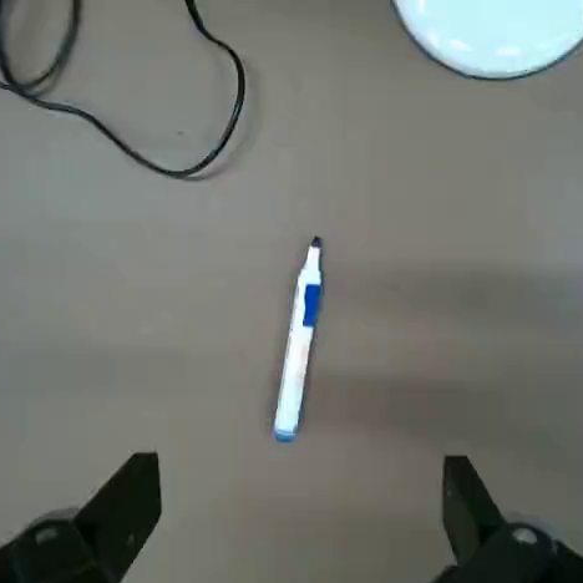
Up or down, going by the wrist camera, to point the end effector at the marker at (309, 280)? -> up
How far in the gripper's pointing direction does the marker at (309, 280) lie beyond the fingertips? I need it in m. Roughly is fine. -> 0.16
